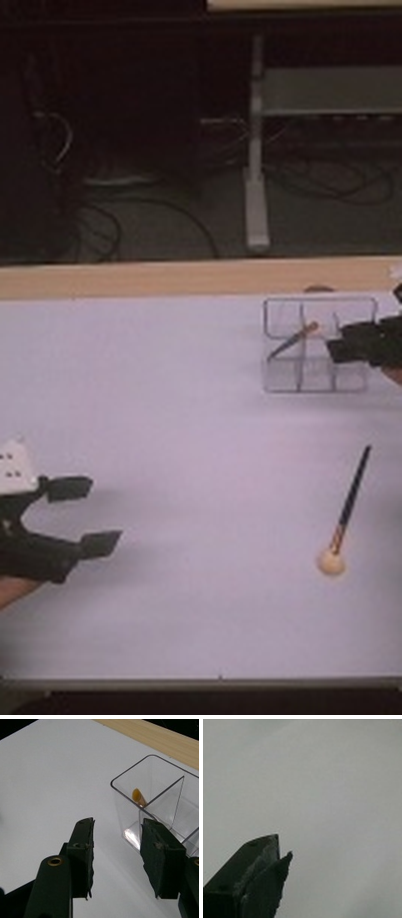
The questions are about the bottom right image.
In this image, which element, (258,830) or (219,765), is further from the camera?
(219,765)

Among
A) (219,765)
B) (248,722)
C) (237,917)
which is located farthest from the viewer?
(248,722)

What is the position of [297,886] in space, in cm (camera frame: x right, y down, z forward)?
(-0.3, 4.4, 19.6)

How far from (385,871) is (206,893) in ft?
0.506

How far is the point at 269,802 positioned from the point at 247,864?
165 millimetres

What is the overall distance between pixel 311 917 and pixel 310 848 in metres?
0.052

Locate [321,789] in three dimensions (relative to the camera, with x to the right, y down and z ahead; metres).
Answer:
(0.017, -0.024, 0.257)

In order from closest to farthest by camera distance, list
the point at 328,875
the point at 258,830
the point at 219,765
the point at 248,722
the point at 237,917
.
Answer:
the point at 237,917, the point at 328,875, the point at 258,830, the point at 219,765, the point at 248,722

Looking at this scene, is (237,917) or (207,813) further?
(207,813)

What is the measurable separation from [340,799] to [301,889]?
87 millimetres

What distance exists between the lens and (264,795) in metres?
0.252

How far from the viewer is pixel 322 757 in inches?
11.25

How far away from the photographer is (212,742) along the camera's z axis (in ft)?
0.980

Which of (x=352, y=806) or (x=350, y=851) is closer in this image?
(x=350, y=851)

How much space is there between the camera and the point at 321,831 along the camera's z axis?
226 millimetres

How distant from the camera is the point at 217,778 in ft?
0.869

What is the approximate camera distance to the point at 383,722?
328mm

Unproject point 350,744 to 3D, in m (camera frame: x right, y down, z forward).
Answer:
(0.048, -0.072, 0.300)

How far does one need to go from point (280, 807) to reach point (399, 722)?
18.0 centimetres

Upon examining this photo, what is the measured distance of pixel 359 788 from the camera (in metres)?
0.258

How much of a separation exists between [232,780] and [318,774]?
7.1 cm

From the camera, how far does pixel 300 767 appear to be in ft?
0.906

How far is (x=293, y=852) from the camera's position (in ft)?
0.702
